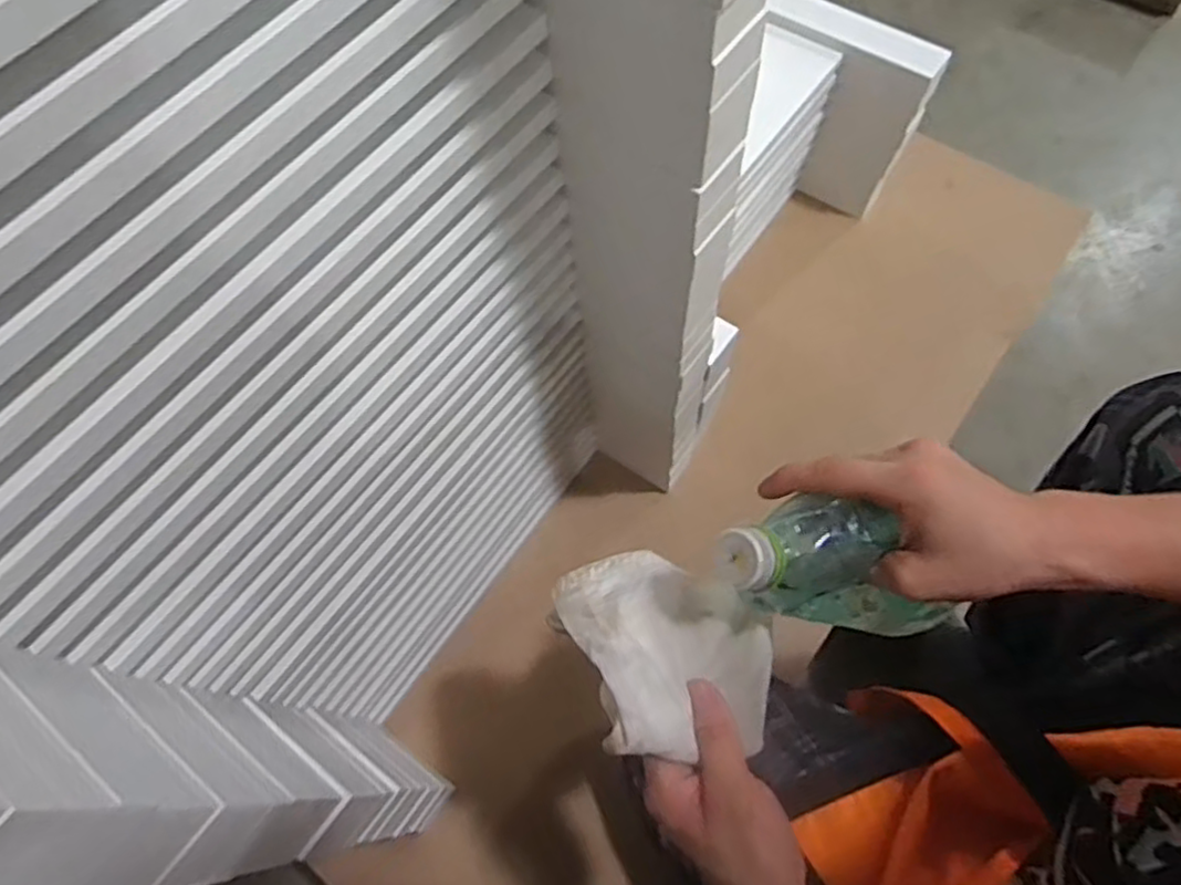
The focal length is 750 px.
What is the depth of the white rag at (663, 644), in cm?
40.6
